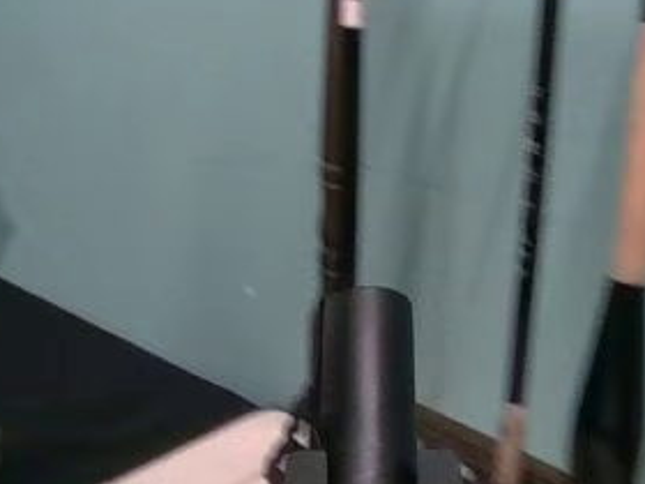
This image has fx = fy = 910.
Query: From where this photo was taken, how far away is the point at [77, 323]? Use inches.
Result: Around 27.5 inches.
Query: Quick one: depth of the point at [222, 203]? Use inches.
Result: The point at [222, 203] sits about 24.2 inches away.
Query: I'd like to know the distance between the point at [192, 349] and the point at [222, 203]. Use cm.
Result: The distance is about 12.0 centimetres.
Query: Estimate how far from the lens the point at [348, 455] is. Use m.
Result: Around 0.161 metres.
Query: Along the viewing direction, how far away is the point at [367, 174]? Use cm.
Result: 52.3 centimetres or so.
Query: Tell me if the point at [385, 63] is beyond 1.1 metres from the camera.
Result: no
